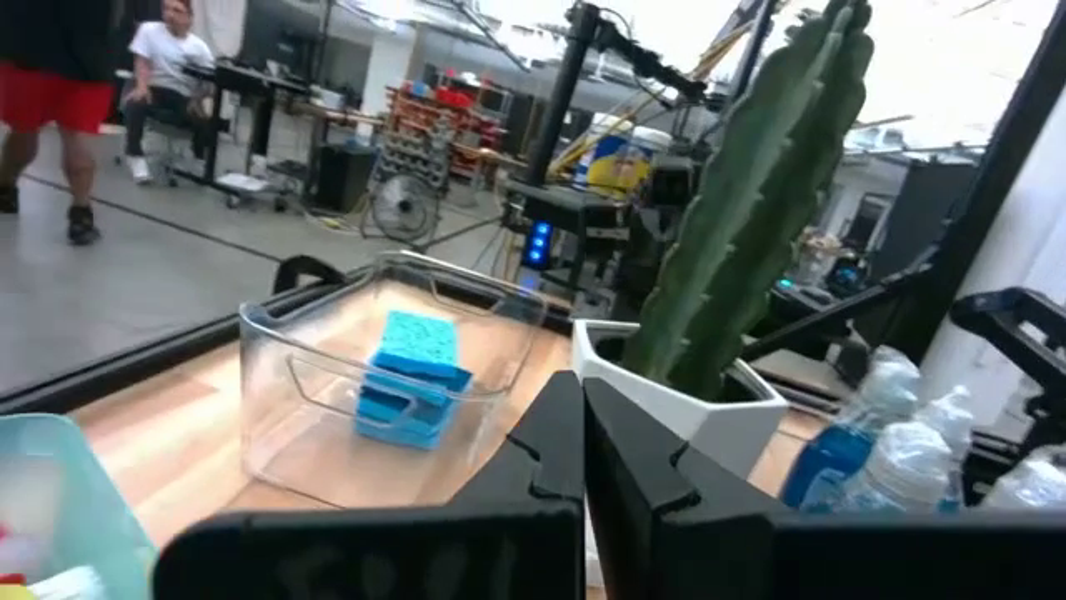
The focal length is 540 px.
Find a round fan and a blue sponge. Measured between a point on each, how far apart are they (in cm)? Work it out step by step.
Round fan: at (405, 199), depth ~ 319.4 cm
Blue sponge: at (420, 347), depth ~ 44.1 cm
Gap in the image plane ~ 95.3 cm
Depth gap = 319.4 - 44.1 = 275.3 cm
Distance = sqrt(gap in the image plane**2 + depth gap**2) = sqrt(95.3**2 + 275.3**2) = 291.3 cm
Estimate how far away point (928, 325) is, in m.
0.673
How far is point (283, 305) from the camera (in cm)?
55.5
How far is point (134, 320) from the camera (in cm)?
169.0
